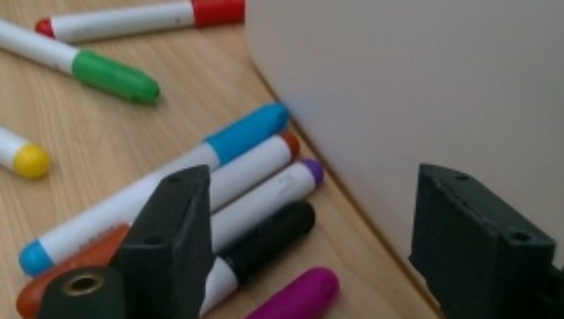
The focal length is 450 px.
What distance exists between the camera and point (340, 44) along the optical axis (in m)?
0.17

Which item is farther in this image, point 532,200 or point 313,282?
point 313,282

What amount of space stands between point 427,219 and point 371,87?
0.08 m

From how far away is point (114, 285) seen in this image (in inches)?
2.59

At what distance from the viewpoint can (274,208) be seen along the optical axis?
0.630ft

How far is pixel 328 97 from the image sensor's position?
0.631 feet

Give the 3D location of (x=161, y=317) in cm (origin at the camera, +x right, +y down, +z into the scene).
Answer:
(-1.9, 2.5, 7.0)

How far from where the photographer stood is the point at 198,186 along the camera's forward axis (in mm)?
89

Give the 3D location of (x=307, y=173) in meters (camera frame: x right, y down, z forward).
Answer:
(0.012, 0.007, 0.204)

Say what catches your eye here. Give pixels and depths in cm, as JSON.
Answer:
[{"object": "bin wall", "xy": [509, 75], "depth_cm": 11.1}]

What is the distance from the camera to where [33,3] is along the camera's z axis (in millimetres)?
280

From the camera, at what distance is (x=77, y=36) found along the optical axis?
0.829ft

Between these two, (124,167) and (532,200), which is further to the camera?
(124,167)

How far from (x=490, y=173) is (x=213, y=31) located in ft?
0.70

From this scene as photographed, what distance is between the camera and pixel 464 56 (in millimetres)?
121

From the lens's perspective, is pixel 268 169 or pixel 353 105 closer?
pixel 353 105

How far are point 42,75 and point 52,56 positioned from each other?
14 mm

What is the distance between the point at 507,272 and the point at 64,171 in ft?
0.63
